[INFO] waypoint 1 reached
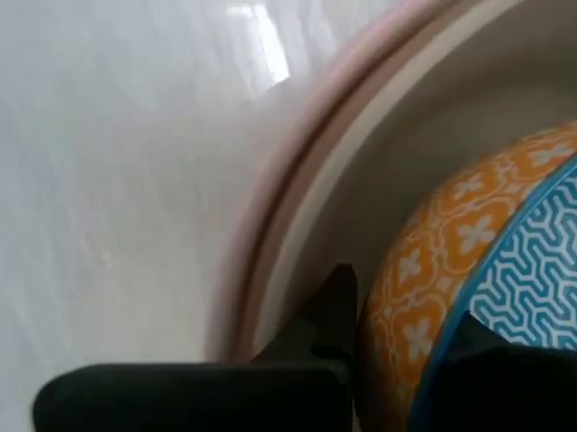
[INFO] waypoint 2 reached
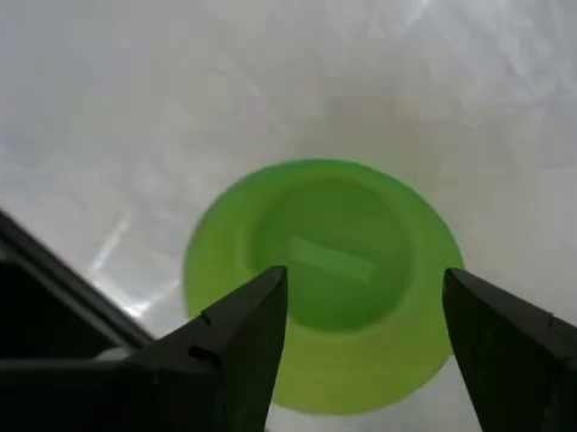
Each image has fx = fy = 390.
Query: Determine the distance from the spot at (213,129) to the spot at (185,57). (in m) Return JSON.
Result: {"estimate_m": 0.038}
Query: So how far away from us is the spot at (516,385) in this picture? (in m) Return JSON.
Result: {"estimate_m": 0.068}
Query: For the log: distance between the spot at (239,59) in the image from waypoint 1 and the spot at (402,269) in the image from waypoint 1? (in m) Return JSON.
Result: {"estimate_m": 0.117}
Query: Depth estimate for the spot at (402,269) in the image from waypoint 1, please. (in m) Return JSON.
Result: {"estimate_m": 0.077}
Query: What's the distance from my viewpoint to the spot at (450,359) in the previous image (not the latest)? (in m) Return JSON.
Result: {"estimate_m": 0.059}
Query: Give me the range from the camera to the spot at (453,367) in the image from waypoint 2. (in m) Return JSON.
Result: {"estimate_m": 0.215}
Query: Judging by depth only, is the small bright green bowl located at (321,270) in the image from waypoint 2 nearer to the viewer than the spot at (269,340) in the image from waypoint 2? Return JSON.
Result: {"estimate": false}
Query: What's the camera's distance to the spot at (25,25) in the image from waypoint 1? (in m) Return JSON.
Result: {"estimate_m": 0.144}
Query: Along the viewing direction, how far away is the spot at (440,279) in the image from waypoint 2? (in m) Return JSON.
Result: {"estimate_m": 0.200}
